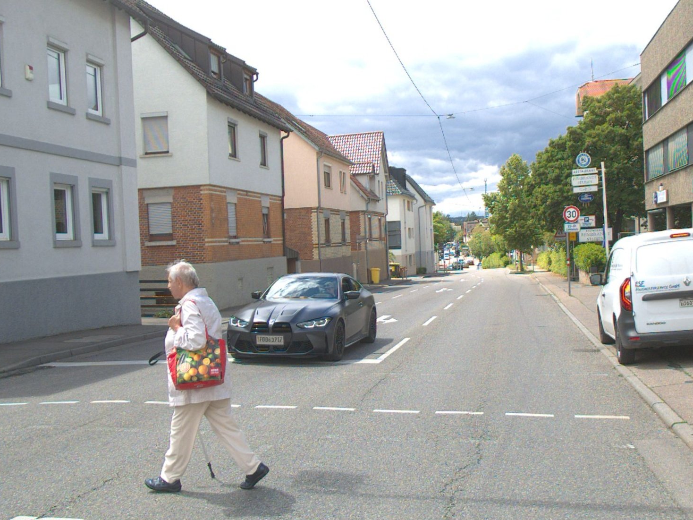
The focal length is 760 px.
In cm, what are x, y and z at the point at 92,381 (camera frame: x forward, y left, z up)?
(1138, 376, -172)

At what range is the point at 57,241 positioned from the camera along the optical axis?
18044mm

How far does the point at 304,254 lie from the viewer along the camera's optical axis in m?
42.3

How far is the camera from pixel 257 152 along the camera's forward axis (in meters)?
32.3

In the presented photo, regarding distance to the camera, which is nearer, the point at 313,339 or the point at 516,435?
the point at 516,435

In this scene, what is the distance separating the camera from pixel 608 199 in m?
42.6

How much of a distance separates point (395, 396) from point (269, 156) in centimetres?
2581

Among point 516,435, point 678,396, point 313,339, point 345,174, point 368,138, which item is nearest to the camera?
point 516,435

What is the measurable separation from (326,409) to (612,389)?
358cm

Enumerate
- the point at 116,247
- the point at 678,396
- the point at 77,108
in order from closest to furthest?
the point at 678,396
the point at 77,108
the point at 116,247

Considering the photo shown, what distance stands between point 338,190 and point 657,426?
132ft

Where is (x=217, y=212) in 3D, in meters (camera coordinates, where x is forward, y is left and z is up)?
(27.88, 4.69, 1.66)

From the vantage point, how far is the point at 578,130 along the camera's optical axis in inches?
1729

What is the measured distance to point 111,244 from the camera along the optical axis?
2026cm

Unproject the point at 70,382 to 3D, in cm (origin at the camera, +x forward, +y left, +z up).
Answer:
(1149, 413, -175)

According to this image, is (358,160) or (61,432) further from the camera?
(358,160)

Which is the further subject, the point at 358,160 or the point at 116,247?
the point at 358,160

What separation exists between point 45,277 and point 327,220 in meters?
27.9

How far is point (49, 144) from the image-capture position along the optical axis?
17836 mm

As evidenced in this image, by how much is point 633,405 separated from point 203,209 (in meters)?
21.1

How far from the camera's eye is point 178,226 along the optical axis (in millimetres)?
27591

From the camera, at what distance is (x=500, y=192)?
76073 millimetres

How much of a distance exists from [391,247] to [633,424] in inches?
2217
